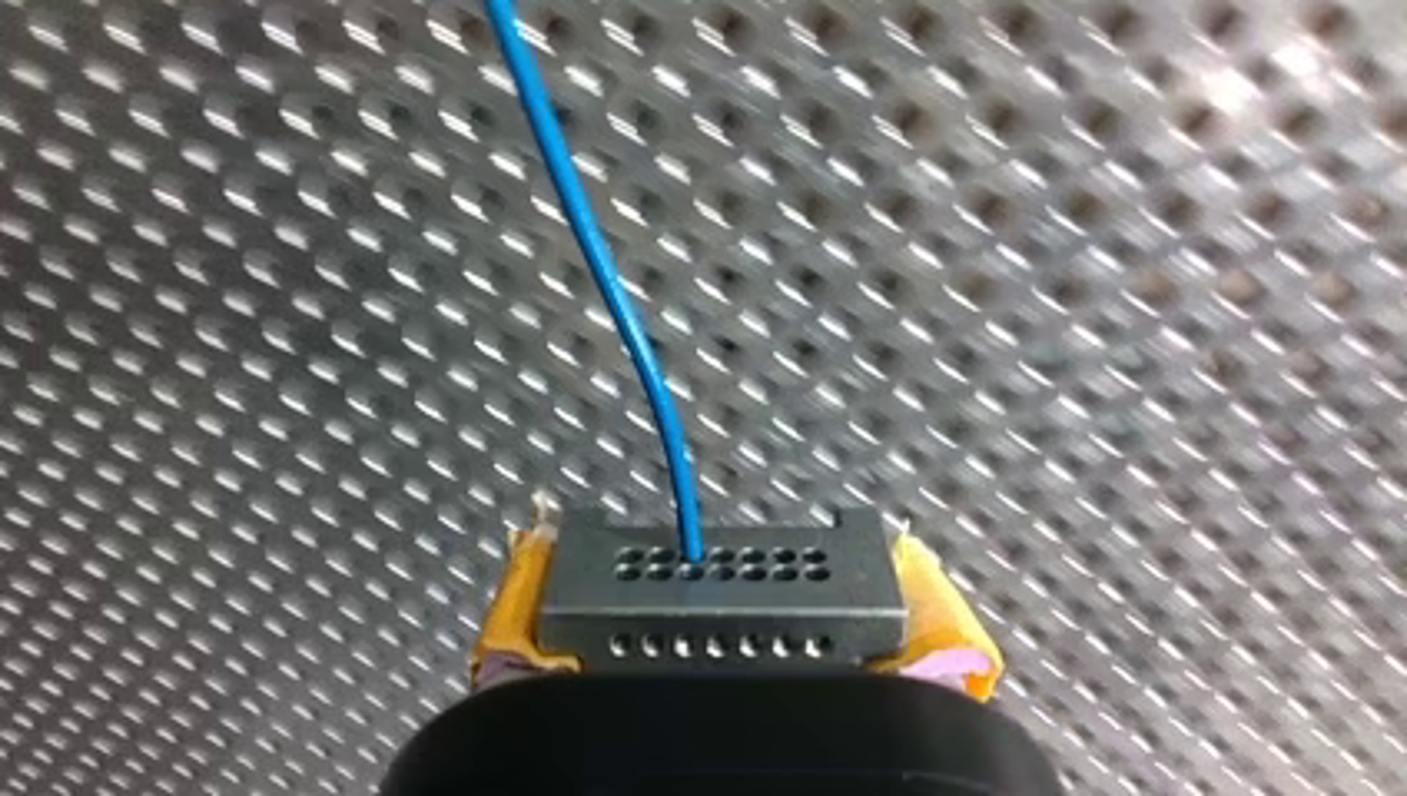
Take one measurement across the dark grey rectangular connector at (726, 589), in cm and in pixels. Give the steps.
Physical size ≈ 4.0 cm
Opposite edges: (545, 592), (897, 588)
Size in pixels = √((897 − 545)² + (592 − 588)²) = 352 px
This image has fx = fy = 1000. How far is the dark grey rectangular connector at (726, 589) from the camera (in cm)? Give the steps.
Distance = focal length × physical size / size in pixels = 1000 × 4.0 / 352 = 11.4 cm
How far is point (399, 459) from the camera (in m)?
0.292
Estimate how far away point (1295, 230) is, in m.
0.221
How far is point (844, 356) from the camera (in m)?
0.254
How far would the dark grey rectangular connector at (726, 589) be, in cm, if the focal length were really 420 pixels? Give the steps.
Distance = focal length × physical size / size in pixels = 420 × 4.0 / 352 = 4.8 cm
